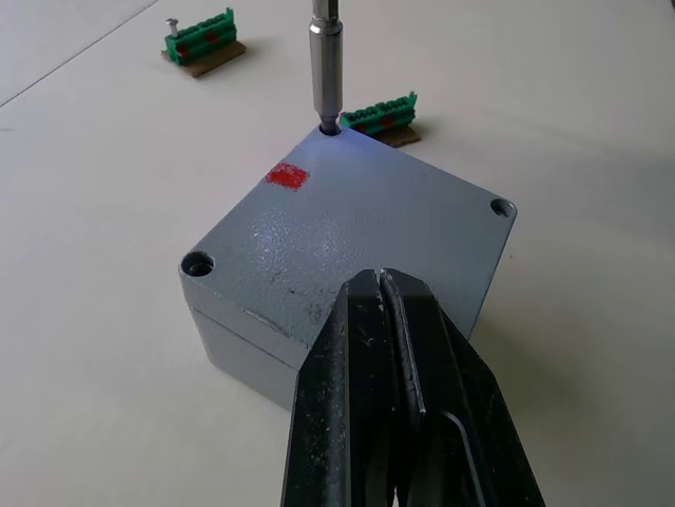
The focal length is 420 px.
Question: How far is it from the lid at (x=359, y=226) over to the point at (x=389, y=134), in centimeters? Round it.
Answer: Close to 12 centimeters.

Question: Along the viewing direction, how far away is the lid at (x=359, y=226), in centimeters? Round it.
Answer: 12 centimeters from the camera.

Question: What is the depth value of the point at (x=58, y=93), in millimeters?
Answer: About 207 millimeters from the camera.

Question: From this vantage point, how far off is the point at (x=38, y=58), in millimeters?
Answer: Depth: 219 millimeters.

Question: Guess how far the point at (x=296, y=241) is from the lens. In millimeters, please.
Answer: About 110 millimeters.

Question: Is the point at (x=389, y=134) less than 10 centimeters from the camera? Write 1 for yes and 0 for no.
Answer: 0

